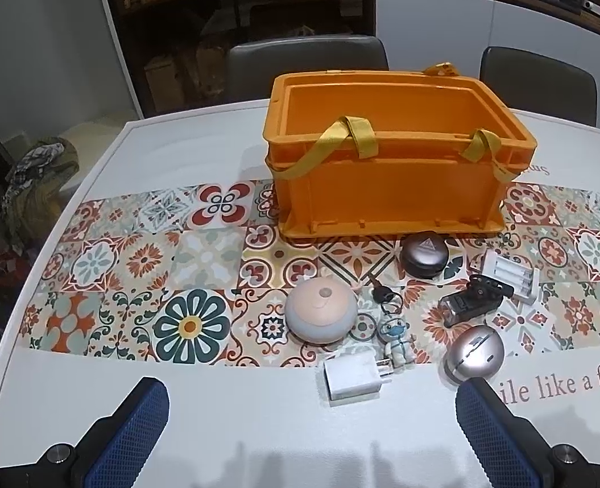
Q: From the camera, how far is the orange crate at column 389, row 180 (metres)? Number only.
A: 0.362
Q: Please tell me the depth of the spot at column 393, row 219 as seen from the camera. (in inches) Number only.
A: 16.3
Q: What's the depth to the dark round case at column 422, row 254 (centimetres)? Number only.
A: 36.8
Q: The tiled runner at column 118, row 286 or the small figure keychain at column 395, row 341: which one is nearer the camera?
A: small figure keychain
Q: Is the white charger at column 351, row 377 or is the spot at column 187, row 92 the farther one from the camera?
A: spot at column 187, row 92
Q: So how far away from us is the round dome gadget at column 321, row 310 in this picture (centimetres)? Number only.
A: 32.6
